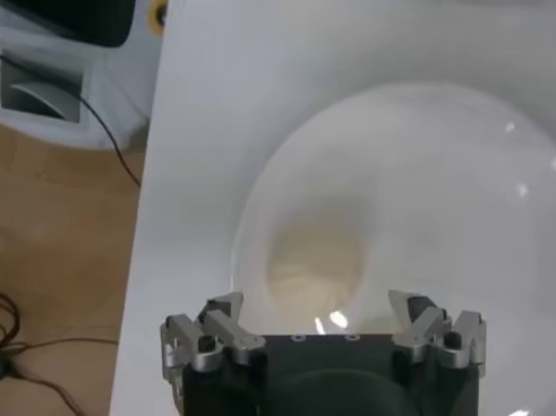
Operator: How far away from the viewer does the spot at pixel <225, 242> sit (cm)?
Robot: 32.5
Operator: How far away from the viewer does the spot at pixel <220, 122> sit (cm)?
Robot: 32.2
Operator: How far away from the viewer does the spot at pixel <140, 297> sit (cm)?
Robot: 32.8
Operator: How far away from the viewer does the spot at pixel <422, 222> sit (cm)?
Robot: 32.1
